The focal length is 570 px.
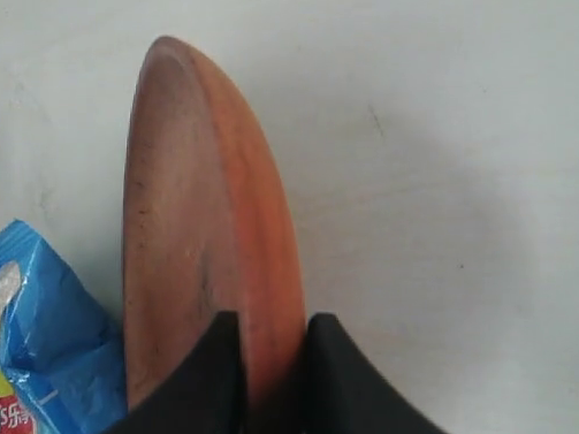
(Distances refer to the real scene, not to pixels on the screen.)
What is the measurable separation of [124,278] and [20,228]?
4.2 centimetres

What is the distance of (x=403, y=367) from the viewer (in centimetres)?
16.8

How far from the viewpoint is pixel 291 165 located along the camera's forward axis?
18.5 cm

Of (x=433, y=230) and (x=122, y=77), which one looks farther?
(x=122, y=77)

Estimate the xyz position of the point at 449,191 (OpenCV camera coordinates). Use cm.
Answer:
(4.4, -0.7, 15.9)

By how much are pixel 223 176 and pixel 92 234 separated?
0.16m

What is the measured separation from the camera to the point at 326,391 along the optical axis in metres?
0.09

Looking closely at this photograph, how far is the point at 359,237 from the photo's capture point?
17.3 centimetres

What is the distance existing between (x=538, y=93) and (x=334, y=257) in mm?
72

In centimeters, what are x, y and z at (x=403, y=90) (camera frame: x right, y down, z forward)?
(3.3, -3.6, 16.5)

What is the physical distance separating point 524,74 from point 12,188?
0.761ft

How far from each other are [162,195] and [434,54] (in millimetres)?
104

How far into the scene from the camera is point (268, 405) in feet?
0.31

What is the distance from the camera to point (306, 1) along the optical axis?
0.18m

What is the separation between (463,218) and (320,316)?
61mm

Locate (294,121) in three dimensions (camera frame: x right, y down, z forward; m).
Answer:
(0.001, -0.031, 0.184)

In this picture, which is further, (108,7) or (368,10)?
(108,7)

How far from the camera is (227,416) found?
7.9cm

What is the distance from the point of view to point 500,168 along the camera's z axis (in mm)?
152

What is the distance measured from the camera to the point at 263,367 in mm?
94

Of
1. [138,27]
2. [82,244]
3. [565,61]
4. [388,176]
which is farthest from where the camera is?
[82,244]

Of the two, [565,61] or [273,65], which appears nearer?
[565,61]

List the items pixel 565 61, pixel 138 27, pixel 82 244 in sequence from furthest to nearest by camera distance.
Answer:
pixel 82 244 → pixel 138 27 → pixel 565 61
